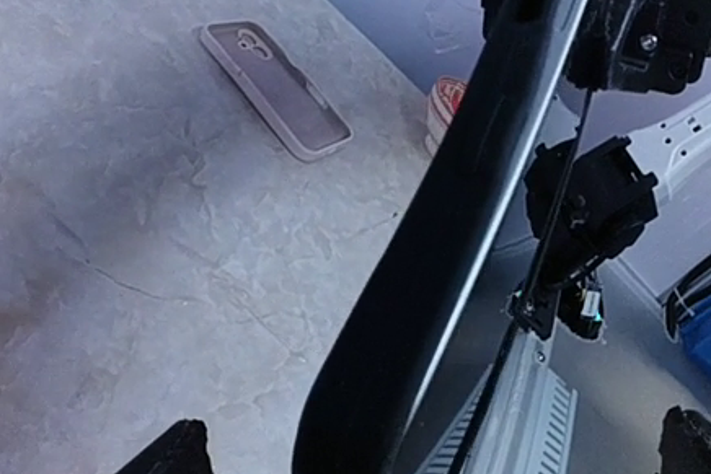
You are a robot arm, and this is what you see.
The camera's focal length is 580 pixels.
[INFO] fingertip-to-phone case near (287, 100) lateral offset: left: 11.7 centimetres
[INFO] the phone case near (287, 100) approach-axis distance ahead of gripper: 38.6 centimetres
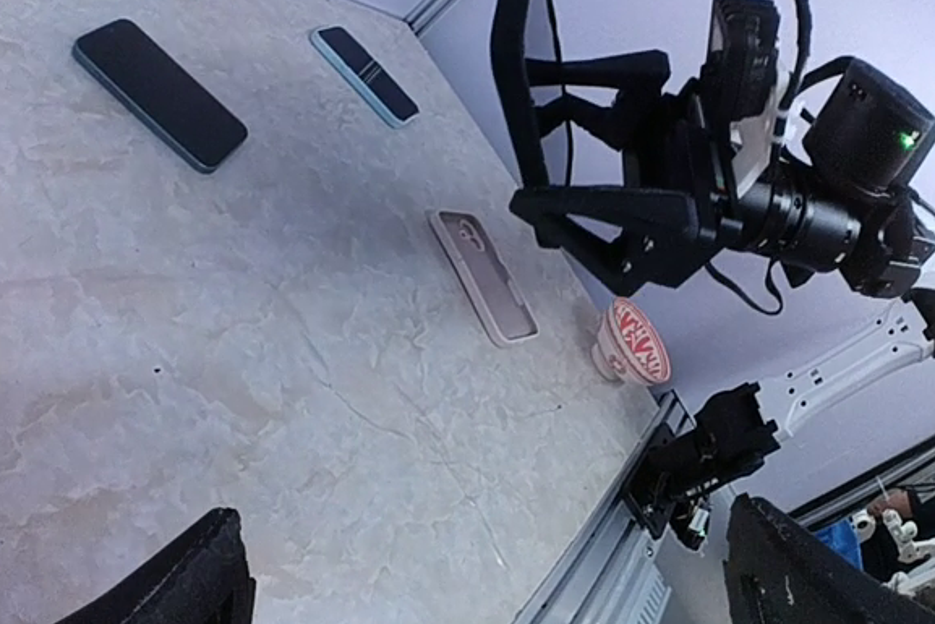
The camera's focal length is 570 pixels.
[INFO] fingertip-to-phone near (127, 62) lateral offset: left: 25.5 centimetres
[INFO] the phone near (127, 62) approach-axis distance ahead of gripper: 31.1 centimetres
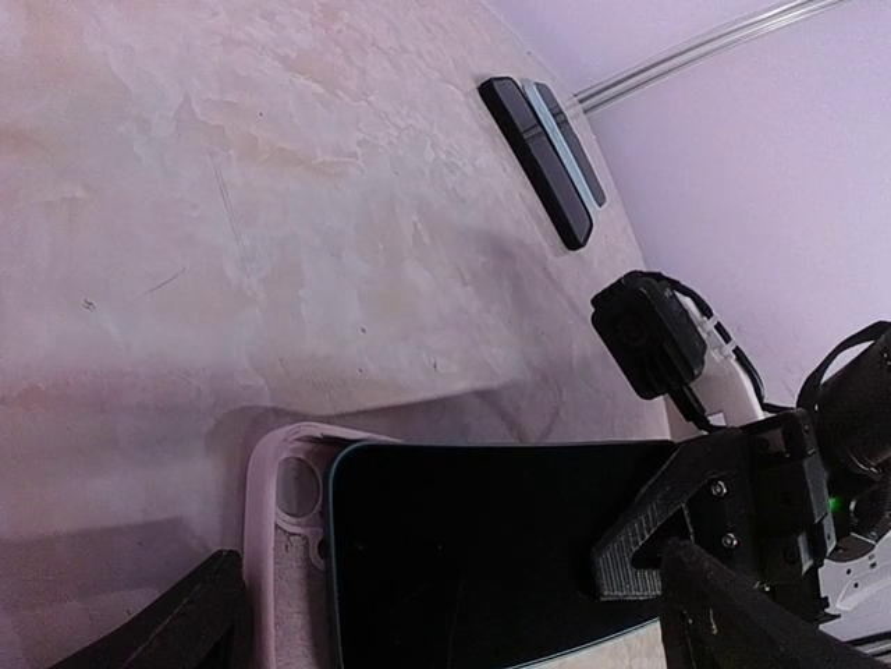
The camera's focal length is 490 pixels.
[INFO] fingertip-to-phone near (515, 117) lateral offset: right: 5.2 centimetres
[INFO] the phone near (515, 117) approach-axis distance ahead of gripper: 31.7 centimetres
